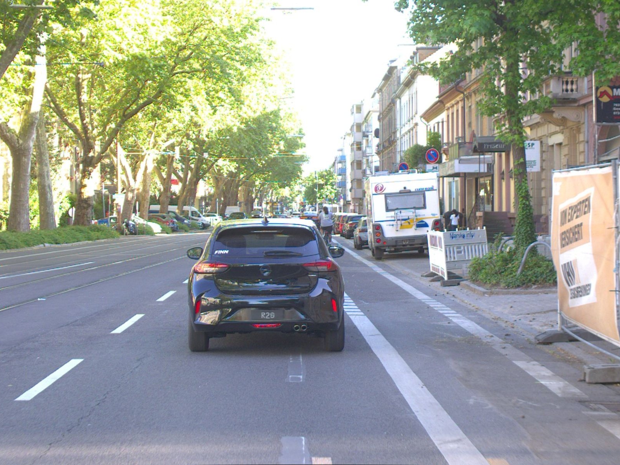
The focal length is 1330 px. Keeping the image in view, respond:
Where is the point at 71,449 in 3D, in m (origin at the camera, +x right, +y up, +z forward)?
(-1.56, -1.40, 8.64)

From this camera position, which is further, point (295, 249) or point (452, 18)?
point (452, 18)

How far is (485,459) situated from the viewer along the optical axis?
329 inches

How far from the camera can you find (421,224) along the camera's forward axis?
143ft

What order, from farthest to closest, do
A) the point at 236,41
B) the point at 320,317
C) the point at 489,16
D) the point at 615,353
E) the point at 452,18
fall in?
the point at 236,41, the point at 452,18, the point at 489,16, the point at 615,353, the point at 320,317

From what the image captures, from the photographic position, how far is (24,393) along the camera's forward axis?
11276 millimetres

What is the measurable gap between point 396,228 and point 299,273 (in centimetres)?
3030

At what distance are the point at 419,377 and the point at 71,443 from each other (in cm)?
448

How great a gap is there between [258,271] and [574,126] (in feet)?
105

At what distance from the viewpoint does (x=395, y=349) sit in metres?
15.0

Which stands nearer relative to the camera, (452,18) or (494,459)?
(494,459)

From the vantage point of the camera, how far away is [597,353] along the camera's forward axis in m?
14.5

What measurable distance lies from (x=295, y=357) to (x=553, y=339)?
3337 mm

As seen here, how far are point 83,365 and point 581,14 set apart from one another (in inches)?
546

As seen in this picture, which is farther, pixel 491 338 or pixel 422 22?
pixel 422 22

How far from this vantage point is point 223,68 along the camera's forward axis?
72274mm

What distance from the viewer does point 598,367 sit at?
13.6 m

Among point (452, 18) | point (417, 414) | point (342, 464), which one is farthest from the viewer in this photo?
point (452, 18)

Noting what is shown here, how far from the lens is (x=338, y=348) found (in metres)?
13.9

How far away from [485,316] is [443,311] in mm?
1017

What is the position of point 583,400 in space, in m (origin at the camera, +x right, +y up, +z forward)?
(2.31, -1.41, 11.27)

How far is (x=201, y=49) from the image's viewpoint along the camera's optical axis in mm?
73090

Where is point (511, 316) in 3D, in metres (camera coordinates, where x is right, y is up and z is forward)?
(2.99, -1.24, 19.69)
